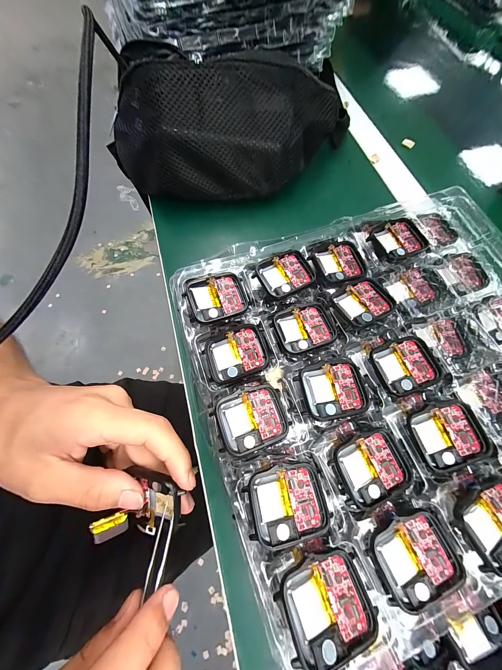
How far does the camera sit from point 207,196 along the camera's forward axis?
0.28m

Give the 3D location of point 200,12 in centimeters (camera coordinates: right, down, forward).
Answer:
(-5.7, -36.2, 27.6)

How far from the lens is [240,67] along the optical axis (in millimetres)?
236

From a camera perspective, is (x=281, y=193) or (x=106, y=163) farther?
(x=106, y=163)

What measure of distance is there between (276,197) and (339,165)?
0.363 feet

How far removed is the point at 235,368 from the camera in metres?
0.17

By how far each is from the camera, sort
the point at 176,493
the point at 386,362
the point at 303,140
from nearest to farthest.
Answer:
the point at 176,493
the point at 386,362
the point at 303,140

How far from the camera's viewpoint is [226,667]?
25.92 inches

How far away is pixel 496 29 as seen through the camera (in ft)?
1.63

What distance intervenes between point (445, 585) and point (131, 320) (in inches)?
42.64

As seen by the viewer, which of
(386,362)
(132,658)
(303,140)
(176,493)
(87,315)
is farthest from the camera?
(87,315)

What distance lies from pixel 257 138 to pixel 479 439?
1.034ft

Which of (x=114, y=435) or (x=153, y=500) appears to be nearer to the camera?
(x=114, y=435)

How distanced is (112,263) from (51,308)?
0.997 feet

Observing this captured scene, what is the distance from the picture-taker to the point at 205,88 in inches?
9.03

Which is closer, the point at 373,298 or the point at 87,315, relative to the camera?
the point at 373,298

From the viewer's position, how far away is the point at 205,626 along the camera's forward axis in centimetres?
70.3

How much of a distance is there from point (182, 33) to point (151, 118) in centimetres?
15.5

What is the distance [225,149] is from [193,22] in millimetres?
171

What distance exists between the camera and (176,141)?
0.789 ft

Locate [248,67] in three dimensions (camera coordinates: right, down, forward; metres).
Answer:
(-0.002, -0.260, 0.239)

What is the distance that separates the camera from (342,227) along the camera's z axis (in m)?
0.22

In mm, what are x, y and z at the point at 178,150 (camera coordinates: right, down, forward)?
(-72, -184, 245)
